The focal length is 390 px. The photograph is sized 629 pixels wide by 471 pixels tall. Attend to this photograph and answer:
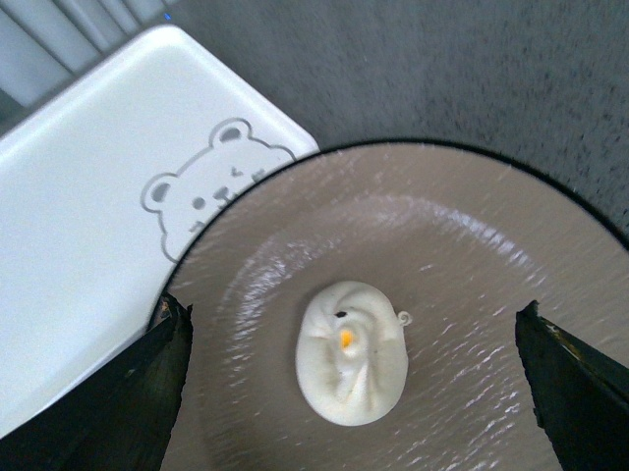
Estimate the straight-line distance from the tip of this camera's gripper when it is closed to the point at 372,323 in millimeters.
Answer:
62

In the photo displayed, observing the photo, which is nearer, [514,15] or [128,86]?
[514,15]

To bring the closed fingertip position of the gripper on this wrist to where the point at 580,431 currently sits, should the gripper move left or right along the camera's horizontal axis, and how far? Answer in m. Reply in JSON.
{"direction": "right", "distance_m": 0.045}

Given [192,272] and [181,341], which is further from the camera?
[192,272]

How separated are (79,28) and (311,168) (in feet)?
1.117

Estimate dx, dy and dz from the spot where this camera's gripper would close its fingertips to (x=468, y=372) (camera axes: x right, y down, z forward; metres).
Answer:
(0.057, 0.035, 0.065)

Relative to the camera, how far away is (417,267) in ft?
0.625

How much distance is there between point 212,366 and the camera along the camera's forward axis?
0.606 ft

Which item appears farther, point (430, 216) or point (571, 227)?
point (430, 216)

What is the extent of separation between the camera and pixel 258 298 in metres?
0.200

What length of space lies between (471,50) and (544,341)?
26.1 centimetres

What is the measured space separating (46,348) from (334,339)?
21.5 cm

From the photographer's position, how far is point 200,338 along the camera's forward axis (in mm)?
188

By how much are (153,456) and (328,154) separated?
0.515 ft

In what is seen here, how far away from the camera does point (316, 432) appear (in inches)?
6.80

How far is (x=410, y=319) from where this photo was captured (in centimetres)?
17.8

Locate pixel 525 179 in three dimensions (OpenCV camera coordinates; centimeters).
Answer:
(9.3, -2.7, 17.1)

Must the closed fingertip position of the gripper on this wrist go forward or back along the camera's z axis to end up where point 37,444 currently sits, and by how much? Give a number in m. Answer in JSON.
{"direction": "back", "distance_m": 0.043}

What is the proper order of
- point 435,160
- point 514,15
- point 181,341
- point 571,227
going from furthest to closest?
point 514,15 > point 435,160 > point 571,227 > point 181,341

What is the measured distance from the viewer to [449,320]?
178mm

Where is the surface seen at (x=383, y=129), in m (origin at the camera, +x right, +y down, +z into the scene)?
(0.048, -0.078, 0.271)

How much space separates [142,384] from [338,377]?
95 mm

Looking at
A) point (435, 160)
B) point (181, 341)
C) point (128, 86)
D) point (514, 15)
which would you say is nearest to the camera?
point (181, 341)

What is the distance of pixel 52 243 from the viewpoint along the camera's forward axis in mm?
305

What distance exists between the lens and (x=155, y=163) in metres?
0.322

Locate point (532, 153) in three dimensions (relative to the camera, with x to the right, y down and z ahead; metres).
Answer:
(0.131, -0.053, 0.234)

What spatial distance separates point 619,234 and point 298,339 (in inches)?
5.39
